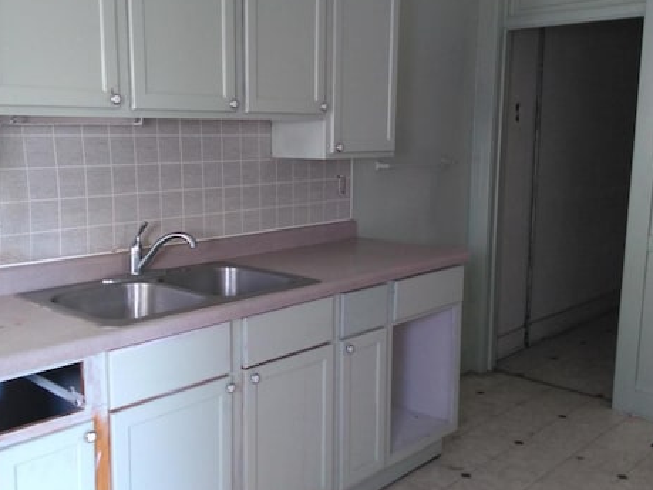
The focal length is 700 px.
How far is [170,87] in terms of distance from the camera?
216 cm

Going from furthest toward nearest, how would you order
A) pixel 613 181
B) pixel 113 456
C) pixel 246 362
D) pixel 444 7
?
pixel 613 181
pixel 444 7
pixel 246 362
pixel 113 456

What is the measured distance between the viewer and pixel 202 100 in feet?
7.43

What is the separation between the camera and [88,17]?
6.33 feet

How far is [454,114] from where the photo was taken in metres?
3.94

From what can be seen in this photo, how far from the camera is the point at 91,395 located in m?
1.75

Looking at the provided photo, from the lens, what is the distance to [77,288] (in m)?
2.20

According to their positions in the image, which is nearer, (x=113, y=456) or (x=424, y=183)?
(x=113, y=456)

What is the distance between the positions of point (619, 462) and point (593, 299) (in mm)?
2465

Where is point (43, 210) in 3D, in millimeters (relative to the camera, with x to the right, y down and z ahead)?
(-915, -112, 2212)

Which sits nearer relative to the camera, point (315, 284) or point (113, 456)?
point (113, 456)

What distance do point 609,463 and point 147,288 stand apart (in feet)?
7.06

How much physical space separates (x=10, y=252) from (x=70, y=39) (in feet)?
2.30

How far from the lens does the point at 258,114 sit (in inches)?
97.7

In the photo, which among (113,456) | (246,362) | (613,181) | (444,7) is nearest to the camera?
(113,456)

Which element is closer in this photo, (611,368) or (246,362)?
(246,362)

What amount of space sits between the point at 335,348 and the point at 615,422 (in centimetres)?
185

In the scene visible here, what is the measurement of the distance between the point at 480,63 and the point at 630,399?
1948 mm

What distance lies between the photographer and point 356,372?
2.59 m

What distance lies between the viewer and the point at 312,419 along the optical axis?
7.94ft

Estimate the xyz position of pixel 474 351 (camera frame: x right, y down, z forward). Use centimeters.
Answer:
(88, 63, 425)

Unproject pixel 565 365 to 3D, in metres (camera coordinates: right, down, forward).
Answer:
(1.46, 0.74, 4.41)

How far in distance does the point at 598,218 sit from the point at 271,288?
385 cm
